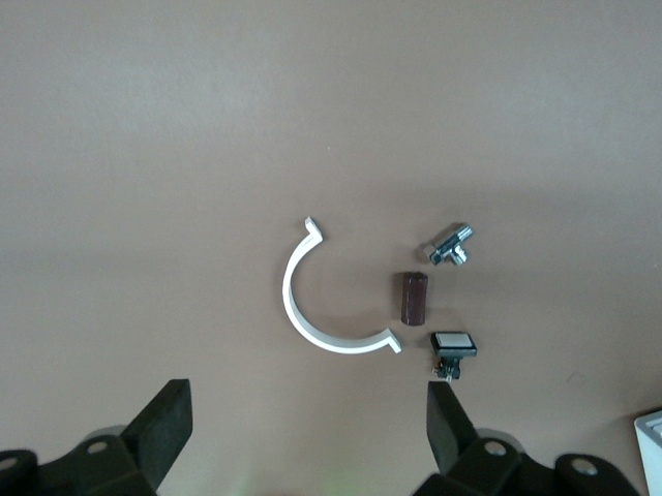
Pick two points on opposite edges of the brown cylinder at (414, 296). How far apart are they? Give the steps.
Actual span ≈ 6.6 cm
Edge pixels: (413, 326), (415, 272)
Apparent span = √((415 - 413)² + (326 - 272)²) = 54 px
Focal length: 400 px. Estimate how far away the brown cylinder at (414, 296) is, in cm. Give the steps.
Distance = focal length · actual span / apparent span = 400 · 6.6 / 54 = 48.9 cm
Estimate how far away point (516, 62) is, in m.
0.430
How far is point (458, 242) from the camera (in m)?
0.466
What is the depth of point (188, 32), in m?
0.419
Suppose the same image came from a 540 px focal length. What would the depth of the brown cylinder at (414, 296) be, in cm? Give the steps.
Distance = focal length · actual span / apparent span = 540 · 6.6 / 54 = 66.0 cm
